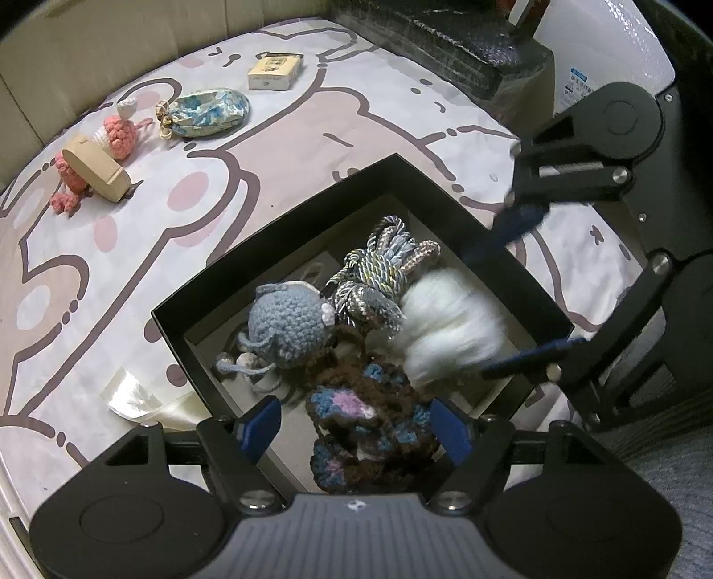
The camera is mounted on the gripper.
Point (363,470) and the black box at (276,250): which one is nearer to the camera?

It looks like point (363,470) is nearer.

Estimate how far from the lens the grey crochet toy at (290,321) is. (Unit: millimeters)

Looks like 180 millimeters.

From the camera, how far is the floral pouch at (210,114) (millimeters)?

Around 274 millimeters.

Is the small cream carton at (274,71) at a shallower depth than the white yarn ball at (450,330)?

No

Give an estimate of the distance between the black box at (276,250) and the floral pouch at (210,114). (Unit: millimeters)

approx 205 millimeters

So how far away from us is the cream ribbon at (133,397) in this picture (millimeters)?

Maybe 190 millimeters.

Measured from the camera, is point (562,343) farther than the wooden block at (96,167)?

No

